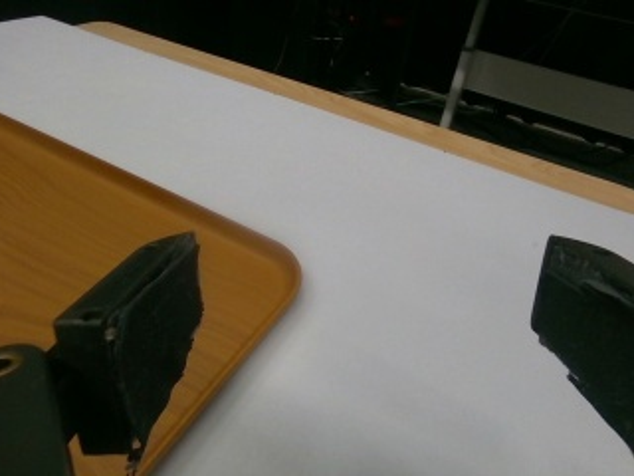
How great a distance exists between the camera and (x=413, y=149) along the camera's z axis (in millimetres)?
423

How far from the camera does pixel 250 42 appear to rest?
157.6 centimetres

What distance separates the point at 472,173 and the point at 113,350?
0.387 metres

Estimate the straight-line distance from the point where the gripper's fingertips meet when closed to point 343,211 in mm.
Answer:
223

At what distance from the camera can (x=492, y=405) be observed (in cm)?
21.8

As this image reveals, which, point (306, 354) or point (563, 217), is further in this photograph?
point (563, 217)

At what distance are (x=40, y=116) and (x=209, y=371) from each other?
0.327 meters

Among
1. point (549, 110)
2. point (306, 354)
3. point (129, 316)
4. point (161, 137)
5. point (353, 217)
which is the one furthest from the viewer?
point (549, 110)

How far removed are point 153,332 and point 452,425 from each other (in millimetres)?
181

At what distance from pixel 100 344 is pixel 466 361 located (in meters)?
0.217

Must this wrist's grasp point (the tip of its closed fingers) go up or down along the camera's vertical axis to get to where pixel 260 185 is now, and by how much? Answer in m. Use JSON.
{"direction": "up", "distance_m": 0.049}

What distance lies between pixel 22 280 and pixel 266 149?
21.8 centimetres

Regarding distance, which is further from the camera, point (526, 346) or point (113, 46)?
point (113, 46)

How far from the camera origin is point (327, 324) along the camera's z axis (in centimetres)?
24.8

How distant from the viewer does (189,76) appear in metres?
0.507

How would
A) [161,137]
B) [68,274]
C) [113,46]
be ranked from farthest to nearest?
[113,46] → [161,137] → [68,274]

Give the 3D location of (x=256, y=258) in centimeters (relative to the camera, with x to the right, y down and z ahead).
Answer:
(-3.9, 1.3, 27.9)

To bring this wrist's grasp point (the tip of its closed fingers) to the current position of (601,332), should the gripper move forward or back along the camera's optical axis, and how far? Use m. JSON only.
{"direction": "back", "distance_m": 0.040}

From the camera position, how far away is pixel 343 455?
0.631ft

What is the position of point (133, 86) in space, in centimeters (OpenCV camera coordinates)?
(-19.8, -16.5, 46.8)

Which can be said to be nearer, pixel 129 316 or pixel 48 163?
pixel 129 316

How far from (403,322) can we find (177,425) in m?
0.134

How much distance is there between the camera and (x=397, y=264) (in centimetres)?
29.2

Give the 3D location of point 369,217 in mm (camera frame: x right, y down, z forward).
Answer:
(40, -16, 331)

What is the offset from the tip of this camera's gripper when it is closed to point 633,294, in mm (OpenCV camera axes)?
(39, 3, -45)

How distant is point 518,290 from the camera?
284 mm

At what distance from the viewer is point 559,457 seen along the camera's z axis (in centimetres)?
20.1
